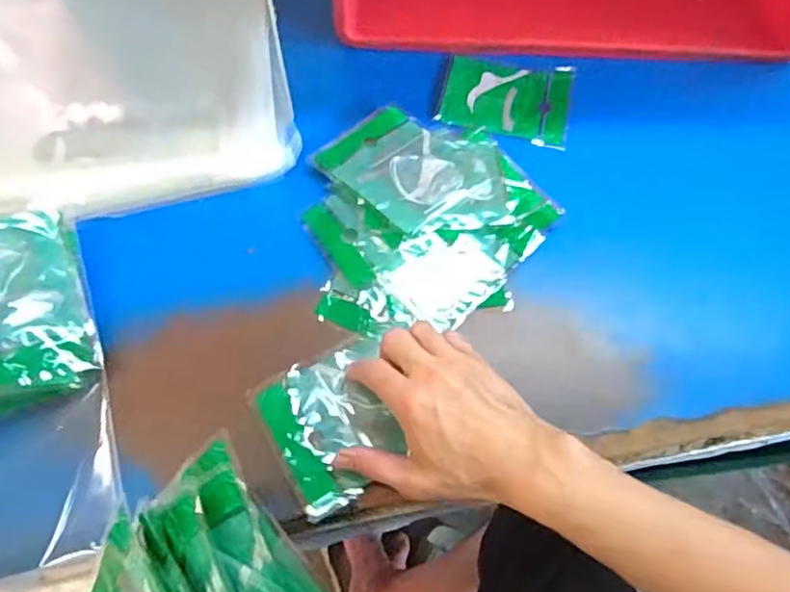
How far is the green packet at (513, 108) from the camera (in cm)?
63.1
